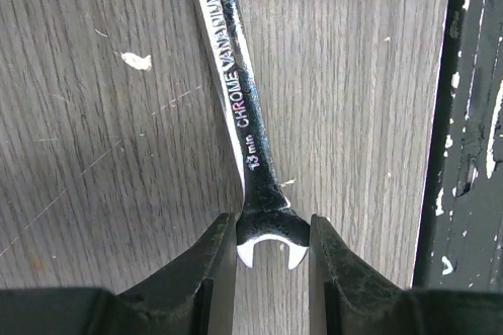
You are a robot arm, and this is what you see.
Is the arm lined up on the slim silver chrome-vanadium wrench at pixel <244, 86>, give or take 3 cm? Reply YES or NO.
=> NO
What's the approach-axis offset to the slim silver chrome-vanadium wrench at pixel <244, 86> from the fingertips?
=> 0.025 m
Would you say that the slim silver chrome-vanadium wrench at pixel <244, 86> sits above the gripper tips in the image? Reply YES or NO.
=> YES
